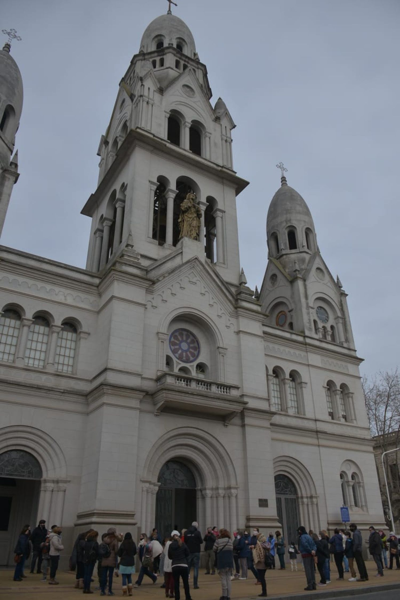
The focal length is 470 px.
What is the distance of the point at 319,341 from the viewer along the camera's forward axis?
33875 millimetres

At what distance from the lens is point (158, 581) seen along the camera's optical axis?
1691cm

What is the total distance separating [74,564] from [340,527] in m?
17.3

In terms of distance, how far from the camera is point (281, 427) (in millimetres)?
28297

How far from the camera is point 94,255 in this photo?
33.1 m

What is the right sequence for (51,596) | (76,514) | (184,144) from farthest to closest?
(184,144) > (76,514) > (51,596)

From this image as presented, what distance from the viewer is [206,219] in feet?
113

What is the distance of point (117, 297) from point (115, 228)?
27.9 feet

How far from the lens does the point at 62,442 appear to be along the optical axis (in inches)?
834

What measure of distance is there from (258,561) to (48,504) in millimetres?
10578

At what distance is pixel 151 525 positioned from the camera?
20.8 meters

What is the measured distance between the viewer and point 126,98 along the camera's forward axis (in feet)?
120

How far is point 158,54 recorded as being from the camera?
3922cm

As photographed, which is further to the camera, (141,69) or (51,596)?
(141,69)

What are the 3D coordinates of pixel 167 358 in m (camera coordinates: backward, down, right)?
(-25.05, 3.09, -1.75)

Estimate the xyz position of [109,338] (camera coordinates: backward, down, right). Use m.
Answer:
(-22.36, 1.82, -4.29)

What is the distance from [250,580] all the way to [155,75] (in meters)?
35.0

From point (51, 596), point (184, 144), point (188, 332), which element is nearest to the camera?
point (51, 596)

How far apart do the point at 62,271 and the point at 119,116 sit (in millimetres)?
17848

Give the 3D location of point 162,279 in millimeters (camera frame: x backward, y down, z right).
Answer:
(-25734, -1144, -2077)

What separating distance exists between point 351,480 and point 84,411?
730 inches

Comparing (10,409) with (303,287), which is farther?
(303,287)
